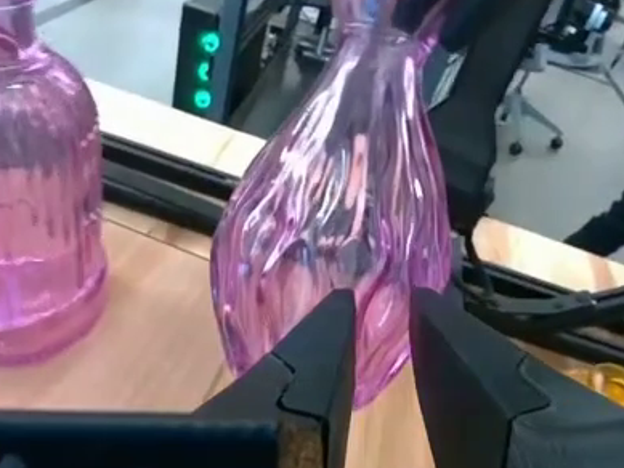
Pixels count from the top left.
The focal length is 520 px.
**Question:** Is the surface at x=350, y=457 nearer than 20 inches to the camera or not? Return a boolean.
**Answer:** true

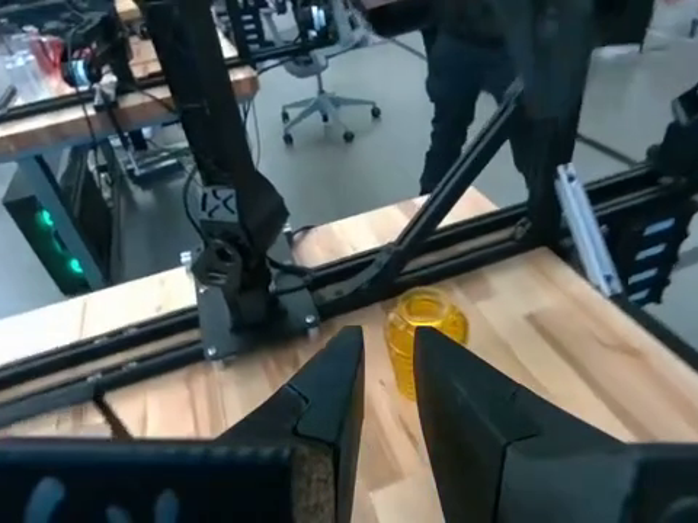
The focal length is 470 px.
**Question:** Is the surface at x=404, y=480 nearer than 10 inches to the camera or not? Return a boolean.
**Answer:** false

